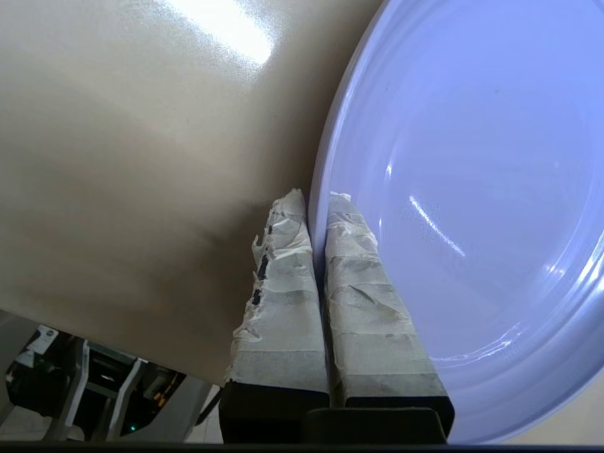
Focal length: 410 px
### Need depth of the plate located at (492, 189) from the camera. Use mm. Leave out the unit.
179

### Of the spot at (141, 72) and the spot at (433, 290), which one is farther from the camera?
spot at (433, 290)

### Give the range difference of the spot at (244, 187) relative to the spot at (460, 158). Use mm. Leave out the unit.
-37

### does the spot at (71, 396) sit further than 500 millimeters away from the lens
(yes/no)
Yes.

